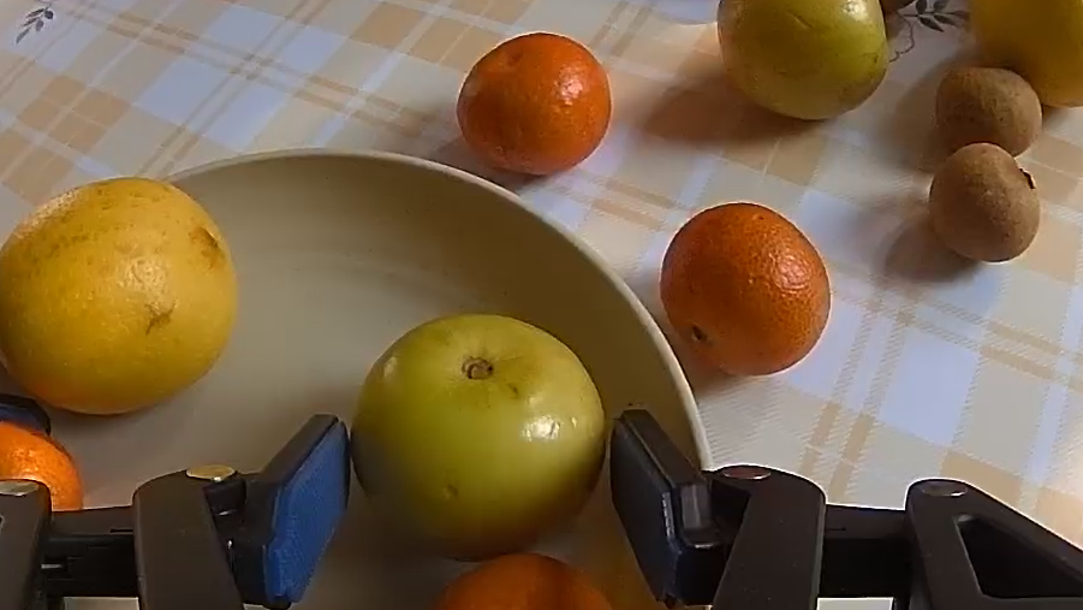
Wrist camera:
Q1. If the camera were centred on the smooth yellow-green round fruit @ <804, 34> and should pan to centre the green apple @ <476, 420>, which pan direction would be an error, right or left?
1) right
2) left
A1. 1) right

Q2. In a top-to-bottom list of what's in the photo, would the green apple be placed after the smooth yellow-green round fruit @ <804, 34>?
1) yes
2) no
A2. 1) yes

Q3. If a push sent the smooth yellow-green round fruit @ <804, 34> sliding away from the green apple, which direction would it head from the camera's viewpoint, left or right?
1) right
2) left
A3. 1) right

